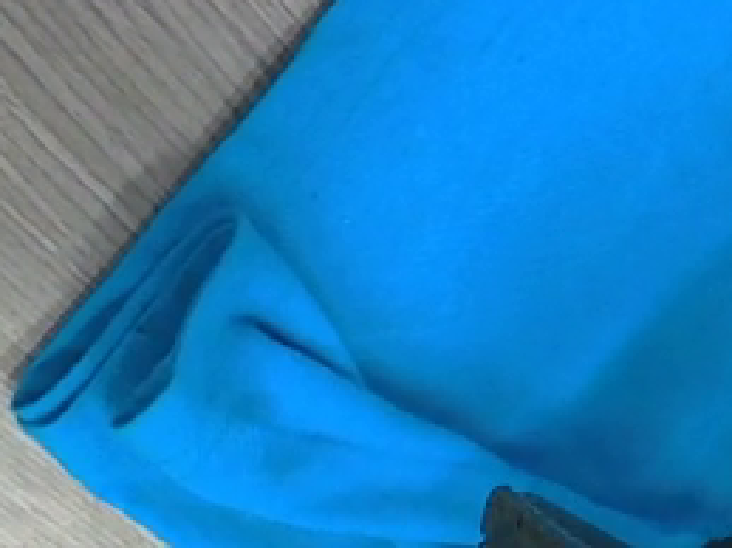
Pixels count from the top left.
If you measured straight from the spot at pixel (156,501) to the blue t-shirt at (657,114) with a ruler, what would you get? I need it in millimeters.
Somewhere around 157 millimetres.
From the spot at pixel (29,419), how far is the spot at pixel (247,60)? I need it in millimeters.
92 millimetres
Tell me if the spot at pixel (114,131) is farther away than the blue t-shirt at (657,114). Reply YES or NO.
NO
What's the range from the camera to the spot at pixel (176,504)? I need it in millimeters.
I'd estimate 258 millimetres.
Which is further into the scene, the spot at pixel (156,501) or the spot at pixel (724,43)?
I think the spot at pixel (724,43).
